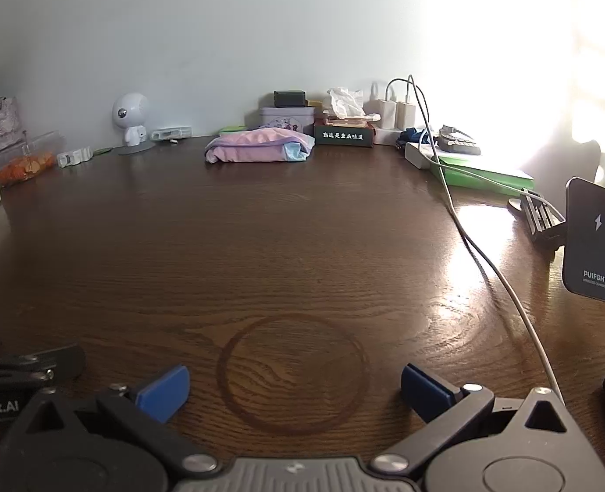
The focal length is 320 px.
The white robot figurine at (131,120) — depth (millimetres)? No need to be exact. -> 573 mm
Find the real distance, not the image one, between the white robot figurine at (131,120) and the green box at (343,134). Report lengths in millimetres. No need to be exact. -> 426 mm
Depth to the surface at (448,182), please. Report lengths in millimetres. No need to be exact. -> 402 mm
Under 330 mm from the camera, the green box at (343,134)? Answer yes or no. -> no
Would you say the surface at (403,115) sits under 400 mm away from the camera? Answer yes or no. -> no
